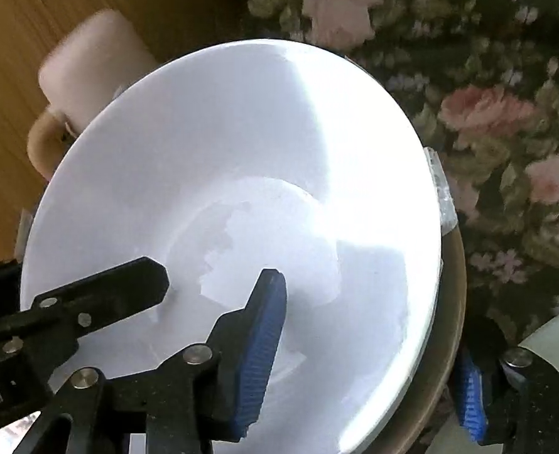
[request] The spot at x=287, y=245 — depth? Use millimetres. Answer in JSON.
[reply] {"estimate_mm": 141}
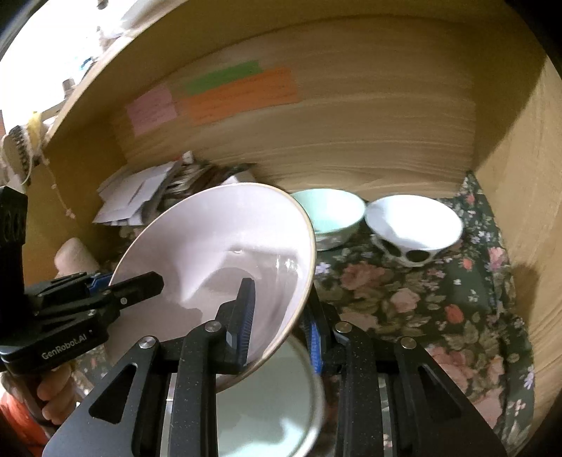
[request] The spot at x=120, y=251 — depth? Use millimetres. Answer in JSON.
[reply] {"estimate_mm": 401}
